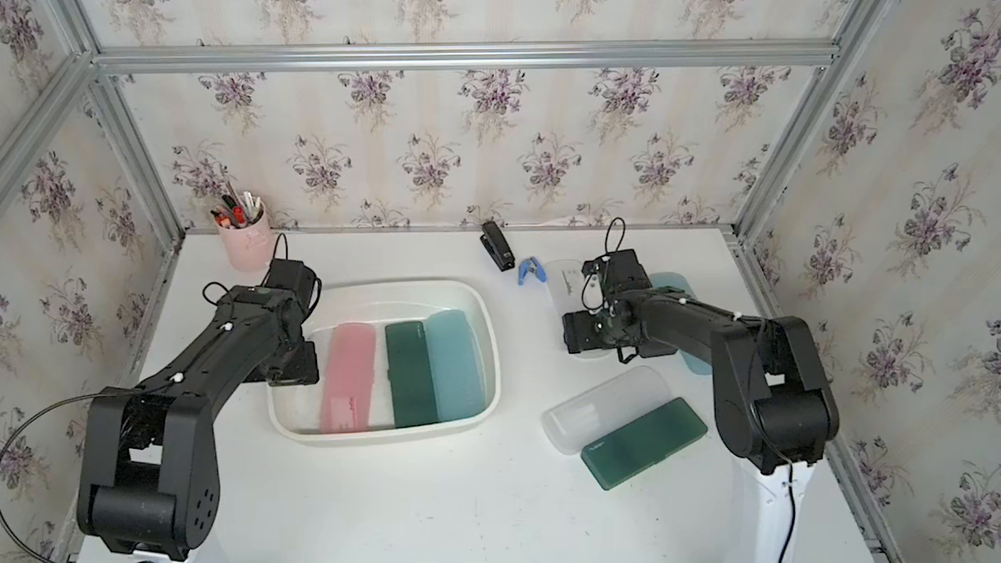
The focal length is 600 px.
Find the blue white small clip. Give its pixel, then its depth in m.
(531, 263), 1.156 m
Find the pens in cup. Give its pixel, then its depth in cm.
(231, 213), 108.3 cm
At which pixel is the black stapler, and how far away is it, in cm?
(492, 236), 117.0 cm
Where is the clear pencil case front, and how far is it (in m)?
(571, 424), 0.942 m
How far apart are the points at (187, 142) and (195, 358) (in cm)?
68.8
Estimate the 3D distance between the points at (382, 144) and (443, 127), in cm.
11.9
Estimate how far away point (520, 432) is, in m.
0.937
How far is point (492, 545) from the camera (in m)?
0.839
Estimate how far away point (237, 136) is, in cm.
109.5
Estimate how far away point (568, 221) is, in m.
1.272
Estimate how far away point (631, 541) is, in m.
0.838
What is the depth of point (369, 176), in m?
1.178
